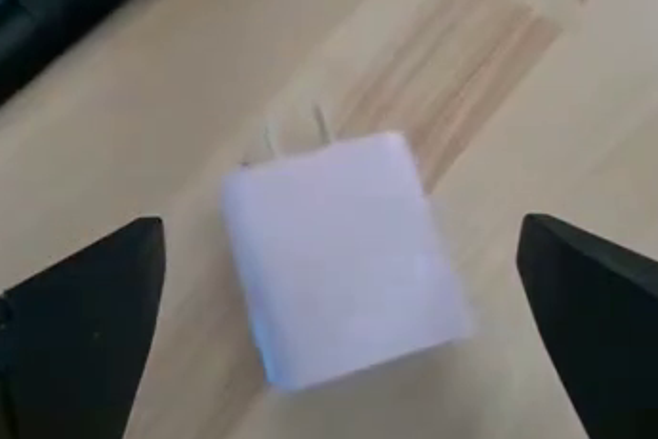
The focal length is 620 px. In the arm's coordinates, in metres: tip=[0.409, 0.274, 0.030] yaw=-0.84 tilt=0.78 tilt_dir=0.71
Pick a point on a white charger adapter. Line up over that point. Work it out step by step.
White charger adapter: pixel (340, 256)
Where the gripper would land: (345, 260)
Error right in the picture ≈ -0.001 m
Error up in the picture ≈ 0.001 m
Picture right, in the arm's axes = (cos(yaw), sin(yaw)) = (cos(-0.84), sin(-0.84)) = (0.667, -0.745)
Picture up, in the arm's axes = (-sin(yaw), cos(yaw)) = (0.745, 0.667)
Move = error right × picture right + error up × picture up = -0.001 × (0.667, -0.745) + 0.001 × (0.745, 0.667) = (0.000, 0.001) m
Target = tip + move = (0.409, 0.274) + (0.000, 0.001) = (0.409, 0.275) m
Distance to move = √(0.000² + 0.001²) = 0.001 m
Lined up before moving (within 0.02 m)? 0.001 < 0.02, so yes
